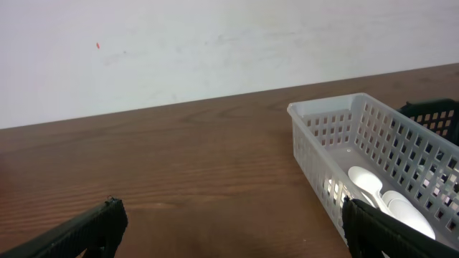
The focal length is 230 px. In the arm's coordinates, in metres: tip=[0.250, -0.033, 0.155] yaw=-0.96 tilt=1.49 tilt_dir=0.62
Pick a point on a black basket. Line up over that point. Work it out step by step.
Black basket: pixel (434, 113)
Spot straight below the gripper: below the image
Error right in the image ~ 0.282 m
Error up in the image ~ 0.231 m
Image right, in the arm's axes = (cos(yaw), sin(yaw)) = (cos(-0.96), sin(-0.96)) = (0.574, -0.819)
Image up, in the arm's axes = (-sin(yaw), cos(yaw)) = (0.819, 0.574)
Move = error right * image right + error up * image up = 0.282 * (0.574, -0.819) + 0.231 * (0.819, 0.574) = (0.351, -0.098) m
Goal = tip + move = (0.250, -0.033) + (0.351, -0.098) = (0.601, -0.131) m
Distance to move = sqrt(0.351**2 + (-0.098)**2) = 0.364 m
Lined up before the move (within 0.02 m)? 0.364 >= 0.02, so no
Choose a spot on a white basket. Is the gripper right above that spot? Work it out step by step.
White basket: pixel (353, 132)
Spot straight below the gripper: below the image
Error right in the image ~ 0.184 m
Error up in the image ~ 0.253 m
Image right, in the arm's axes = (cos(yaw), sin(yaw)) = (cos(-0.96), sin(-0.96)) = (0.574, -0.819)
Image up, in the arm's axes = (-sin(yaw), cos(yaw)) = (0.819, 0.574)
Move = error right * image right + error up * image up = 0.184 * (0.574, -0.819) + 0.253 * (0.819, 0.574) = (0.313, -0.005) m
Goal = tip + move = (0.250, -0.033) + (0.313, -0.005) = (0.563, -0.038) m
Distance to move = sqrt(0.313**2 + (-0.005)**2) = 0.313 m
Lined up (within 0.02 m)? 0.313 >= 0.02, so no
